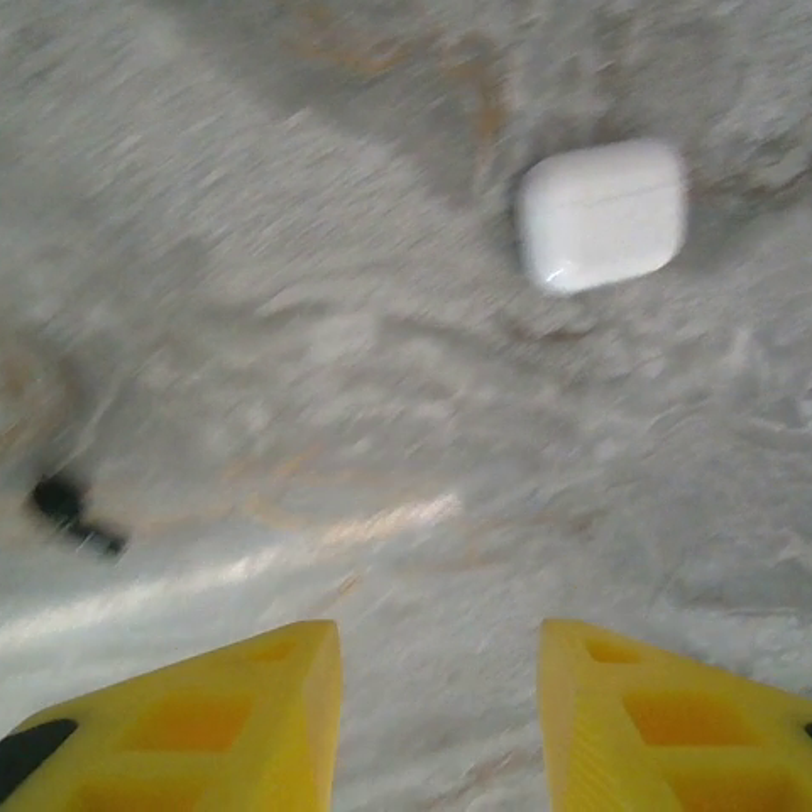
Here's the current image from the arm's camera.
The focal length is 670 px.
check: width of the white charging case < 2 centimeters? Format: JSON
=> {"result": false}
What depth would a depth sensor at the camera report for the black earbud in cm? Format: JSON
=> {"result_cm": 18.9}
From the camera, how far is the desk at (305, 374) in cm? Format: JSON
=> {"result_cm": 20.9}
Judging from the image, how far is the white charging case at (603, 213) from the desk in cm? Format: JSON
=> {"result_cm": 10.7}
